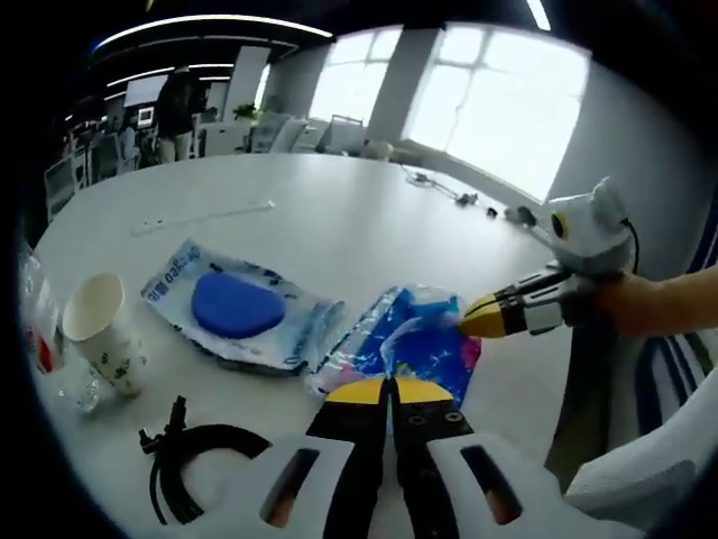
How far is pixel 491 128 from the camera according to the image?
1.804m

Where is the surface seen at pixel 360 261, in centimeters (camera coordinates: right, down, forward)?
(-3.3, -2.4, 34.8)

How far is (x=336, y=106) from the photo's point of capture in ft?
10.016

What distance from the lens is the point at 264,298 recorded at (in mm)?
220

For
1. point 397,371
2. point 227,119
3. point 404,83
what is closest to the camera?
point 397,371

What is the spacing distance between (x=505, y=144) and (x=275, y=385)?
7.997 feet

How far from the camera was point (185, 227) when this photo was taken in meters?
0.283

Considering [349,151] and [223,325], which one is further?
[349,151]

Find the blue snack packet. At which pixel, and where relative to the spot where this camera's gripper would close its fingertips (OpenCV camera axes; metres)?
(417,341), offset (0.031, 0.002, 0.062)

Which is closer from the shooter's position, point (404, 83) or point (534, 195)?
point (534, 195)

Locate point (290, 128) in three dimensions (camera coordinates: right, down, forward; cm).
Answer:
(-64.8, -103.1, 132.7)

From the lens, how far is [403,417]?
0.257ft

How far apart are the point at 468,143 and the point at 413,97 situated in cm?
89.4

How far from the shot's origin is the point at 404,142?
8.113ft

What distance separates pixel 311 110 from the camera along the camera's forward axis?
3455 millimetres

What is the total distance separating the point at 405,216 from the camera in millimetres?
571

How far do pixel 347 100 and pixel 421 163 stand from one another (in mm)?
1809

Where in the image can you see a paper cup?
[99, 331]

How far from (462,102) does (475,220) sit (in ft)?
6.629
